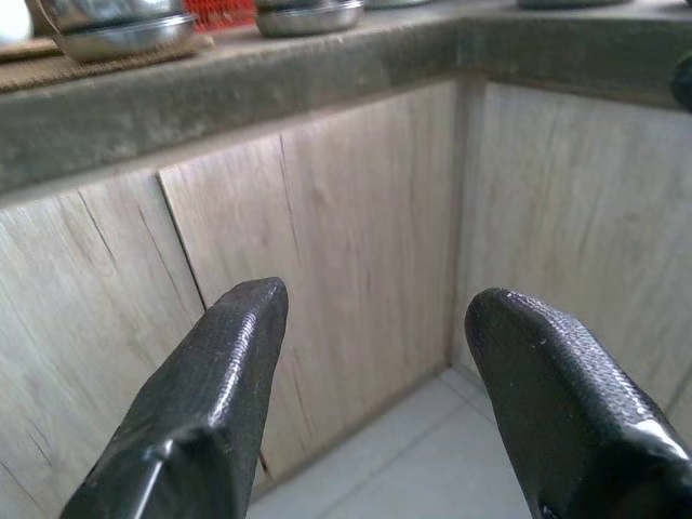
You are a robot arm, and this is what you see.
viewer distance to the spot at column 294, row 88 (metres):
0.539
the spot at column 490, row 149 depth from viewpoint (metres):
0.712
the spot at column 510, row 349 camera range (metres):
0.083
